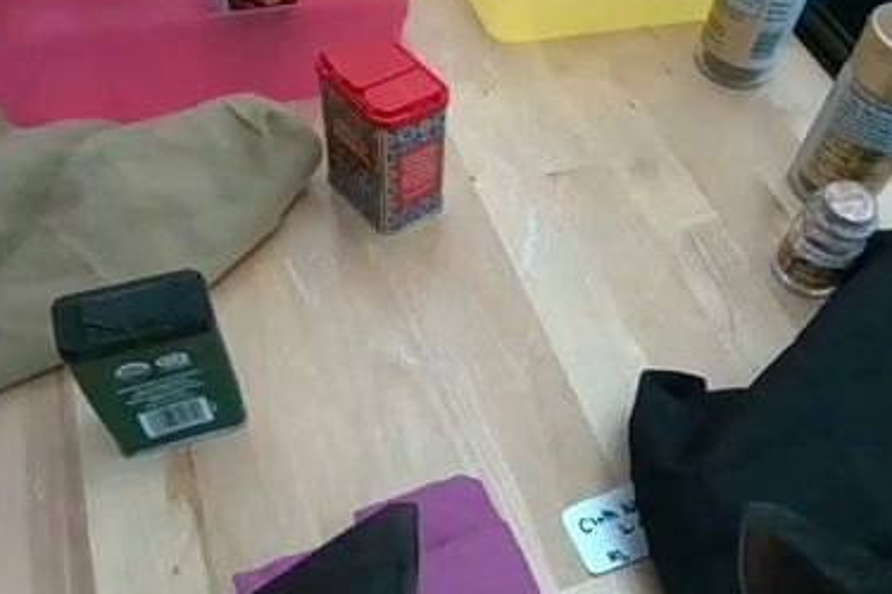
| the dark green tin width | 56 millimeters. |
| the red box at (384, 89)/the dark green tin closer to camera | The dark green tin. |
| direct distance the dark green tin at (134, 331)–the red box at (384, 89) | 178 millimeters. |
